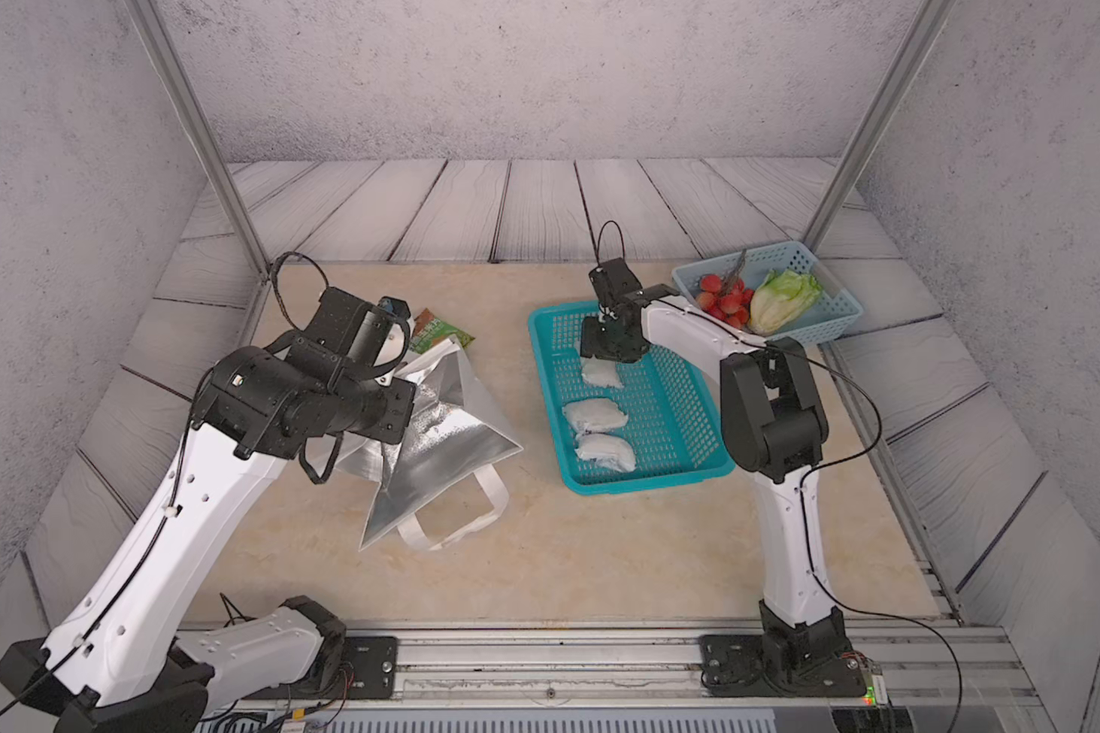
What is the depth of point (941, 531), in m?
0.88
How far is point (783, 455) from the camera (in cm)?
58.3
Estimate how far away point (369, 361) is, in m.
0.50
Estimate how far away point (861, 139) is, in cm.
102.0
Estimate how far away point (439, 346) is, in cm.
64.4
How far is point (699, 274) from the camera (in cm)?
114.0
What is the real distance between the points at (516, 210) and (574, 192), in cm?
12.2
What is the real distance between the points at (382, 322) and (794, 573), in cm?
53.0
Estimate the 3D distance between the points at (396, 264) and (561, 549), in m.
0.70
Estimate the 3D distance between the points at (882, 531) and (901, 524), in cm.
4.8
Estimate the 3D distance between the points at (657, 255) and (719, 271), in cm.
15.3
